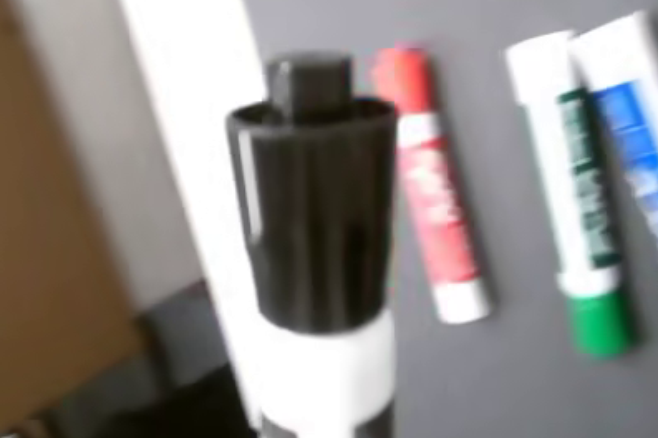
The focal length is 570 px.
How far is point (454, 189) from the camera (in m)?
0.257
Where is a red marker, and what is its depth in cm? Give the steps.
Position in the image: (401, 68)
Endpoints: (395, 47), (464, 322)
Size in pixels = √((464 - 395)² + (322 - 47)²) = 284 px
Physical size ≈ 12.5 cm
Distance = focal length · physical size / size in pixels = 570 · 12.5 / 284 = 25.1 cm
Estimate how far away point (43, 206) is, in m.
0.648
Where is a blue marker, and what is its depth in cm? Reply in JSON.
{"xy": [619, 60], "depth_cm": 17.4}
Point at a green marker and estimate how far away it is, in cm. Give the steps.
Position in the image: (549, 90)
Endpoints: (537, 38), (610, 355)
Size in pixels = √((610 - 537)² + (355 - 38)²) = 325 px
Physical size ≈ 11.9 cm
Distance = focal length · physical size / size in pixels = 570 · 11.9 / 325 = 20.9 cm
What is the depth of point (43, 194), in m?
0.647
